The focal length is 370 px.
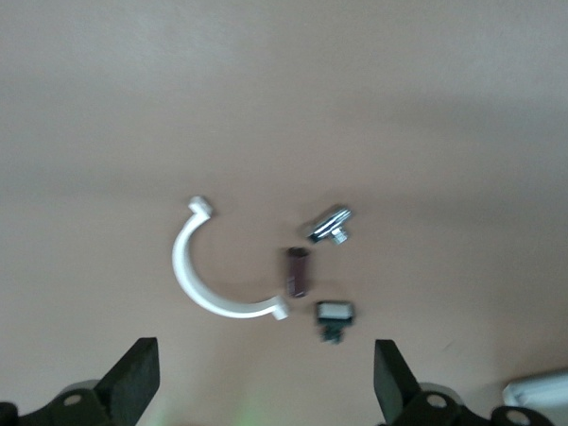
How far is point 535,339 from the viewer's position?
504 mm

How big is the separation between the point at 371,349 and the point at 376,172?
0.264 meters

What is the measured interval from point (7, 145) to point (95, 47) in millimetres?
174

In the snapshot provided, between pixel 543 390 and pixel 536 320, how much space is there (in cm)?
10.4

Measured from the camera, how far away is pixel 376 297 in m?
0.495

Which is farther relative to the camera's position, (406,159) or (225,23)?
(406,159)

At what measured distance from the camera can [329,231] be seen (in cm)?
45.0

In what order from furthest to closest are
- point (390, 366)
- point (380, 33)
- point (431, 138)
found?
point (431, 138)
point (380, 33)
point (390, 366)

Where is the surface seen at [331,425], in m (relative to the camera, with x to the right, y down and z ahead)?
(0.077, 0.349, 0.588)

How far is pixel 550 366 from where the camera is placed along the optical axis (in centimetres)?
51.9

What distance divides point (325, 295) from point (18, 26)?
478mm

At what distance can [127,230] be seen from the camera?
48.6 cm

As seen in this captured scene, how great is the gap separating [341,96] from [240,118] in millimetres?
117

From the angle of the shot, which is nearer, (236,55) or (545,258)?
(236,55)

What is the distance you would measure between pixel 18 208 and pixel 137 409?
1.548 feet

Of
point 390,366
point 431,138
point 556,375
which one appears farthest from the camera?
point 556,375

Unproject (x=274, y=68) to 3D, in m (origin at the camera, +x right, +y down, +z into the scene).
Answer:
(-0.010, -0.158, 0.403)

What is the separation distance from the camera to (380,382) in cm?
14.2

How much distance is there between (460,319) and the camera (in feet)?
1.641

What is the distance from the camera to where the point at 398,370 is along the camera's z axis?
0.120 m

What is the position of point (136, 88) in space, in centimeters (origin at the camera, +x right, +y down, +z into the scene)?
(-16.8, -14.2, 42.0)

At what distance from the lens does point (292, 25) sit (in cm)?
38.6

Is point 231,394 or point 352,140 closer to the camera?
point 352,140
